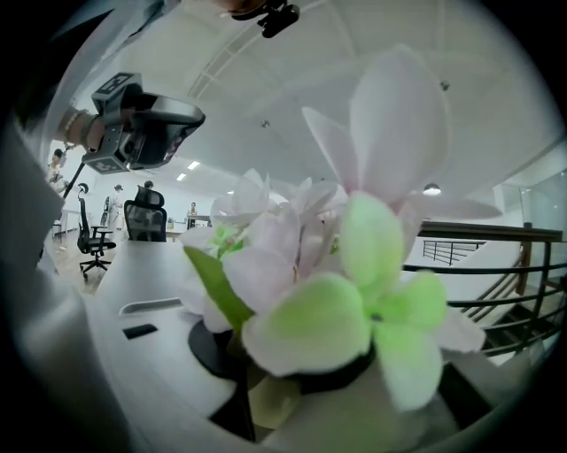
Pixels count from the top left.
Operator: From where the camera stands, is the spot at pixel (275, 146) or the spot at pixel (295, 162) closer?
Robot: Closer: the spot at pixel (275, 146)
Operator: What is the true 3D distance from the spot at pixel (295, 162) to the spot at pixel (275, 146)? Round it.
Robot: Estimated: 0.9 m.
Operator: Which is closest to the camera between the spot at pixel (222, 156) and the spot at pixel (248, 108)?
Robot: The spot at pixel (248, 108).
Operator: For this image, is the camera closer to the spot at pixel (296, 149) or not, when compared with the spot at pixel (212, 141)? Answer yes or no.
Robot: no
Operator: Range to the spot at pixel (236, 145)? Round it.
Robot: It's 3.0 m away.
